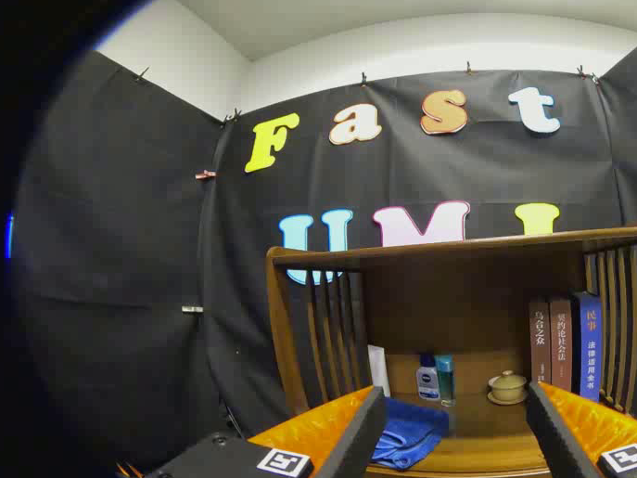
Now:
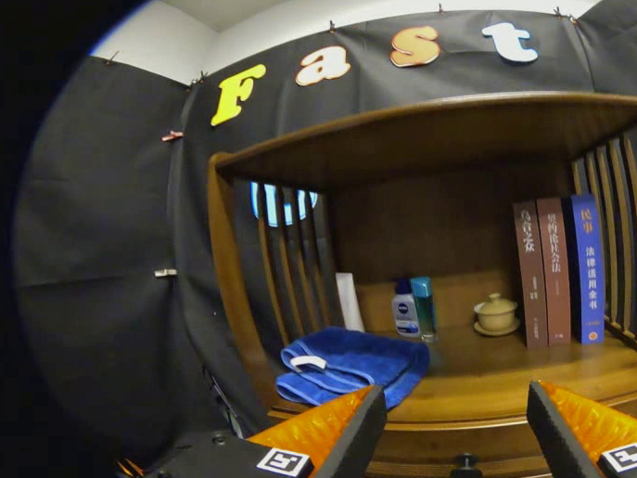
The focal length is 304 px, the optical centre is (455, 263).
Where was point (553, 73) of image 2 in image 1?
[573, 145]
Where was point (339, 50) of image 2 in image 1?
[371, 109]
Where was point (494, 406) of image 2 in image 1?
[502, 462]
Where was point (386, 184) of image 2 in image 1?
[417, 266]
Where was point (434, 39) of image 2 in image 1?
[462, 105]
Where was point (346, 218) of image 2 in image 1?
[378, 295]
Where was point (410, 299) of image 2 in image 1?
[433, 371]
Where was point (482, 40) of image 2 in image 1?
[508, 107]
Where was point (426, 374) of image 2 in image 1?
[446, 435]
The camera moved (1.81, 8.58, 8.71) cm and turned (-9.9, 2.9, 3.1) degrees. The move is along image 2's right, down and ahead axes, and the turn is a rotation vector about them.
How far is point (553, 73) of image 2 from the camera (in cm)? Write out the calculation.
In image 1: (573, 145)
Lens distortion: too large to triangulate
Estimated depth ≈ 93.1 cm
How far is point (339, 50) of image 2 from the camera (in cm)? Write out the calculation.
In image 1: (371, 109)
Lens distortion: too large to triangulate
Estimated depth ≈ 91.3 cm
